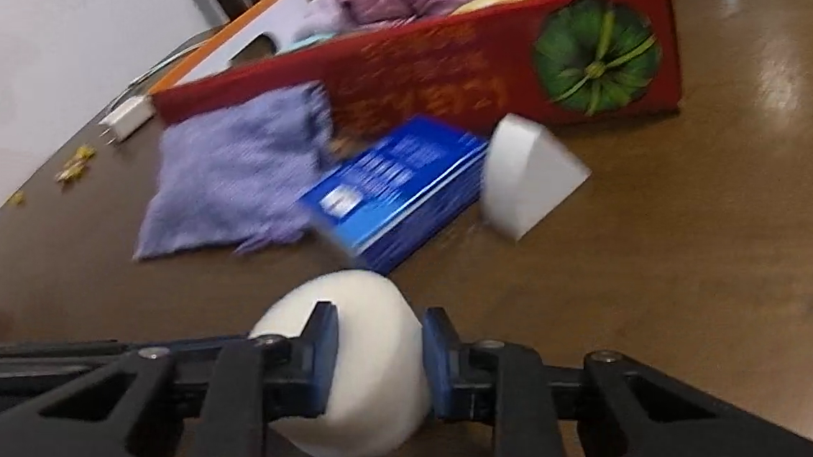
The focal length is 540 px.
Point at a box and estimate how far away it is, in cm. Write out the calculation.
Position in the image: (384, 202)
Endpoints: (333, 244), (468, 134)
Apparent span = sqrt((468 - 333)^2 + (244 - 134)^2) = 174 px
Physical span: about 7.6 cm
Distance = focal length * physical span / apparent span = 540 * 7.6 / 174 = 23.6 cm
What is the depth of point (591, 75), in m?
0.226
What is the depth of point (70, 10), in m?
0.733
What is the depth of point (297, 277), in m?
0.241
